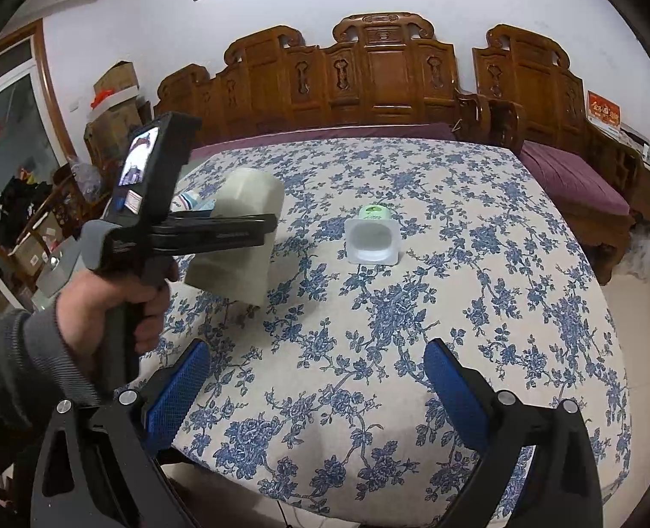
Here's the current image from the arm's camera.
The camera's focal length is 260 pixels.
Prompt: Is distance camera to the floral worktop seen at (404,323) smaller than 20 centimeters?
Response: No.

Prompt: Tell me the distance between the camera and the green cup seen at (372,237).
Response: 30.5 centimeters or so.

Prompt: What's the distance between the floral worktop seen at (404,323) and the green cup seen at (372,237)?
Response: Around 10.6 centimeters.

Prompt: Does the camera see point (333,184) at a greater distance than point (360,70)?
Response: No.

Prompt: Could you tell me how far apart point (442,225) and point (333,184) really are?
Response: Estimated: 23.0 centimeters.

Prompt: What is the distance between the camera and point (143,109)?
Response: 154.6 centimeters.

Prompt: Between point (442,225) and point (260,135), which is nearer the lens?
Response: Point (442,225), by the look of it.

